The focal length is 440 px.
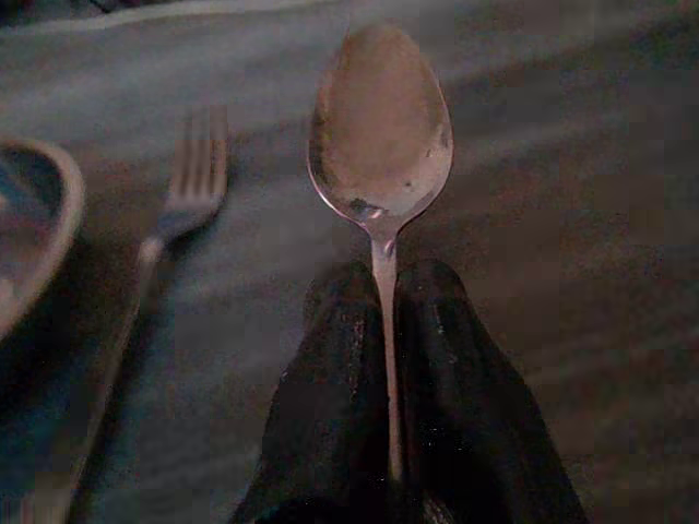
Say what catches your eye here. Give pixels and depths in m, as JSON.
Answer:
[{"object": "spoon", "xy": [380, 126], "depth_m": 0.123}]

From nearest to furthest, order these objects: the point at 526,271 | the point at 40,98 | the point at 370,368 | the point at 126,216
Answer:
the point at 370,368 < the point at 526,271 < the point at 126,216 < the point at 40,98

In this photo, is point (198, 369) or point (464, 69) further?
point (464, 69)

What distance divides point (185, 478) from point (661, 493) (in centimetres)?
9.7

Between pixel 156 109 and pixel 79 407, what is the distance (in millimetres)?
163

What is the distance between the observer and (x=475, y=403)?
0.06 meters

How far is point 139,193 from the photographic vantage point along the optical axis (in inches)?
6.80

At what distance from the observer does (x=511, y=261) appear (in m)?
0.12

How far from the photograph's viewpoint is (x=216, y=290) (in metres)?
0.13

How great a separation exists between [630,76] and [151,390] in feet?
0.66

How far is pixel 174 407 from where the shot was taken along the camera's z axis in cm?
11.0

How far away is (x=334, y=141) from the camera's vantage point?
0.407ft

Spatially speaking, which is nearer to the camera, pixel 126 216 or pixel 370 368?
pixel 370 368

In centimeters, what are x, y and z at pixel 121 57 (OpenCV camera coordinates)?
(-14.9, -12.9, 28.9)

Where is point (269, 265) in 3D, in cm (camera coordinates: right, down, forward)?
(-2.5, 0.3, 13.7)

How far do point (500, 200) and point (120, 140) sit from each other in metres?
0.17

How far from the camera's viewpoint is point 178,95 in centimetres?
23.4

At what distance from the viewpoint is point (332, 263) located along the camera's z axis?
0.428ft
